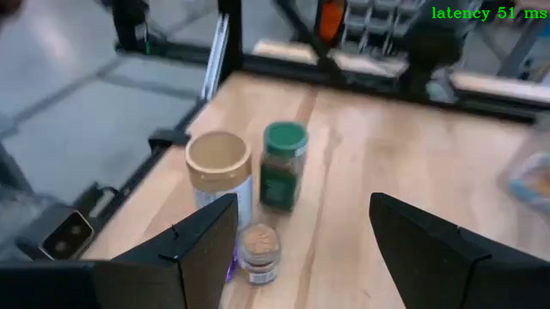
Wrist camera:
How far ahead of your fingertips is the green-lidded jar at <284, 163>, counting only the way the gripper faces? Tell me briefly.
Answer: 16.0 cm or so.
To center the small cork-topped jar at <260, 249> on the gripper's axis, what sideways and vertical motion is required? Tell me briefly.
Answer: Roughly 2.4 cm to the left and 10.8 cm down.
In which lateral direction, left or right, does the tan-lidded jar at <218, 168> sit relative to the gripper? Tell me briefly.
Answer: Left for the tan-lidded jar at <218, 168>.
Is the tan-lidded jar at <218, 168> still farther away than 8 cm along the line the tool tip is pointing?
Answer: yes
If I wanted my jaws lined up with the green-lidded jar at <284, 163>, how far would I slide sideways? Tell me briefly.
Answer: Probably 0.3 cm to the left.
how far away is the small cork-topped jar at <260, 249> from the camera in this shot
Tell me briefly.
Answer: Maybe 24.5 cm.
